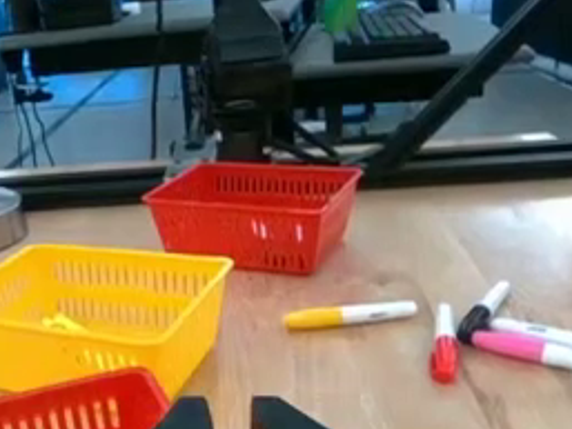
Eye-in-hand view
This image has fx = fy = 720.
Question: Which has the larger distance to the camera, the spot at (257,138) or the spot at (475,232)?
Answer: the spot at (257,138)

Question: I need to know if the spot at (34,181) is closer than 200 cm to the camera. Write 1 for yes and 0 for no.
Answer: 1

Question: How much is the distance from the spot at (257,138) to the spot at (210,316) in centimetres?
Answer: 36.1 cm

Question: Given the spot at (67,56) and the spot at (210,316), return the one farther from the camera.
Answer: the spot at (67,56)

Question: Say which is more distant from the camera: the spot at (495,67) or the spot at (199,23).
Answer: the spot at (199,23)

